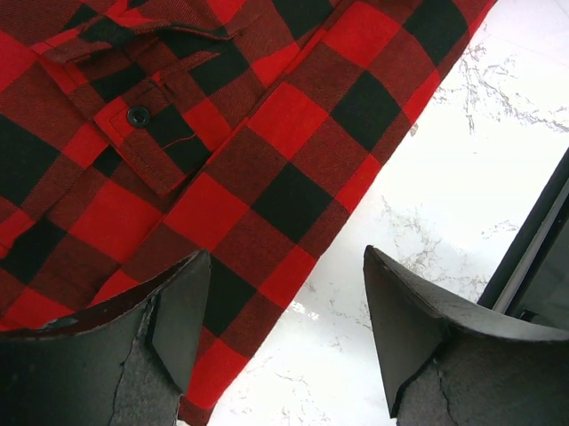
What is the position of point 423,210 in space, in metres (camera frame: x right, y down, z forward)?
(0.107, -0.003, 0.278)

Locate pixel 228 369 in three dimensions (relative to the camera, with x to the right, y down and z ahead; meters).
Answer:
(-0.039, 0.100, 0.223)

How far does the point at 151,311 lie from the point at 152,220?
14.5cm

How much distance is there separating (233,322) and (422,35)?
0.748 feet

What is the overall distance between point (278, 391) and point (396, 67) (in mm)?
246

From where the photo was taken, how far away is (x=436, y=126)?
27.4 cm

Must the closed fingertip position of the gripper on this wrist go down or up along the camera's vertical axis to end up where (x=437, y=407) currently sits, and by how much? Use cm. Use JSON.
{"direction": "down", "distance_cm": 2.4}

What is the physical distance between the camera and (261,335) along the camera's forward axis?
0.757 feet

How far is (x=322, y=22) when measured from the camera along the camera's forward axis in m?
0.237

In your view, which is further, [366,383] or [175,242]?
[366,383]

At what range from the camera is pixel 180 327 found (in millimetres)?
108

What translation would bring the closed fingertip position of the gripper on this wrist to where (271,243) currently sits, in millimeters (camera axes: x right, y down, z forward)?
(-10, 1, 79)

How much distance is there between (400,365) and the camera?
0.100 metres

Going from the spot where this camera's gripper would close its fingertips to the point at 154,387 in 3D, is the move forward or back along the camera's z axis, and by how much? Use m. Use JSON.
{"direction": "back", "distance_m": 0.060}

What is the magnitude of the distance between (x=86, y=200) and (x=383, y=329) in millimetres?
187

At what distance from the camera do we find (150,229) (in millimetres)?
221

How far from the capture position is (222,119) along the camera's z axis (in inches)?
8.65

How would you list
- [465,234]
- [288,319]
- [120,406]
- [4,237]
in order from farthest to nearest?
[465,234] > [288,319] > [4,237] > [120,406]

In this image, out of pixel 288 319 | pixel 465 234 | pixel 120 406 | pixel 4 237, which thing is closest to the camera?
pixel 120 406

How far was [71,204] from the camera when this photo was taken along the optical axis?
208 mm

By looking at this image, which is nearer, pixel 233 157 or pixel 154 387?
pixel 154 387

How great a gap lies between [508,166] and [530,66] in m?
0.087

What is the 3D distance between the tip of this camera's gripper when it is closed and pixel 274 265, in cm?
8.2

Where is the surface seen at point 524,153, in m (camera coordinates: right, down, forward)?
(0.205, -0.053, 0.300)

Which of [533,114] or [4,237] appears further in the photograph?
[533,114]

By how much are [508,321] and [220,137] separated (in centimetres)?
18.7

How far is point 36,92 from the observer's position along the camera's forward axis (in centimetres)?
19.5
